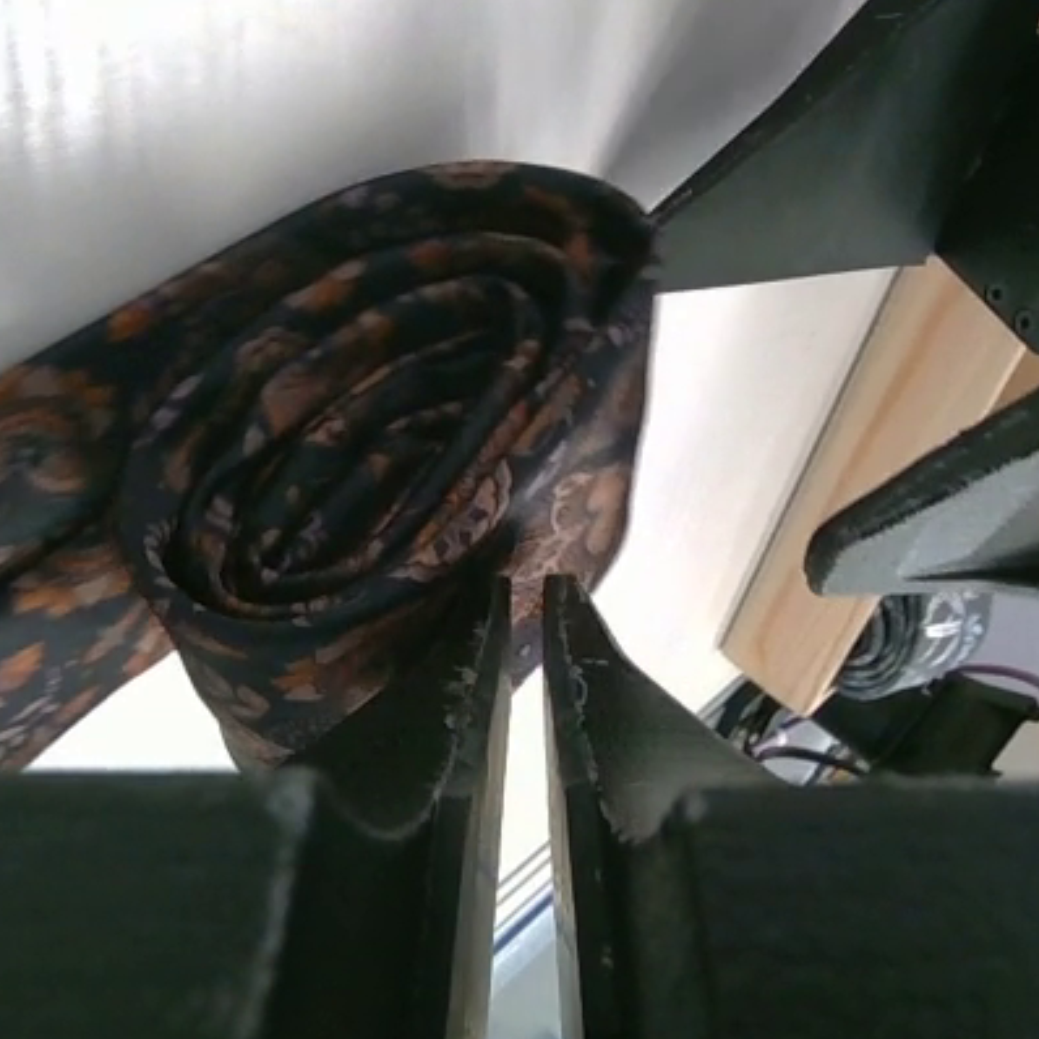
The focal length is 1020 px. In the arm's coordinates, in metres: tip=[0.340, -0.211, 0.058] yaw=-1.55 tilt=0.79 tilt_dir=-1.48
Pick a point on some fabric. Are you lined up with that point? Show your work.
Fabric: pixel (377, 403)
Spot straight below the gripper: (319, 415)
Gap right in the picture ≈ -0.006 m (measured in the arm's xy plane; from this camera angle, the point appears right of the landing spot)
Gap up in the picture ≈ 0.028 m
Picture right, in the arm's axes = (cos(yaw), sin(yaw)) = (cos(-1.55), sin(-1.55)) = (0.021, -1.000)
Picture up, in the arm's axes = (-sin(yaw), cos(yaw)) = (1.000, 0.021)
Move = gap right · picture right + gap up · picture up = -0.006 · (0.021, -1.000) + 0.028 · (1.000, 0.021) = (0.028, 0.007) m
New position = tip + move = (0.340, -0.211) + (0.028, 0.007) = (0.368, -0.204) m
Length of the move = √(0.028² + 0.007²) = 0.029 m
Lined up (within 0.02 m)? 0.029 ≥ 0.02, so no
